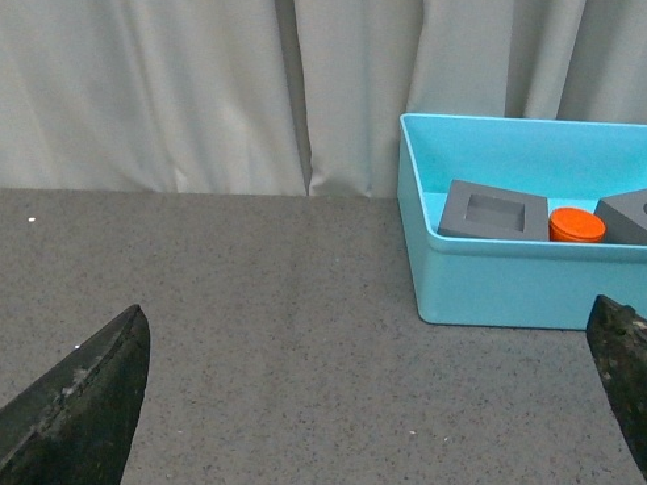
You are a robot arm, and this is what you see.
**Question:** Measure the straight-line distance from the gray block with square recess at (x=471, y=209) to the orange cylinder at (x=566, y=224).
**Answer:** 86 mm.

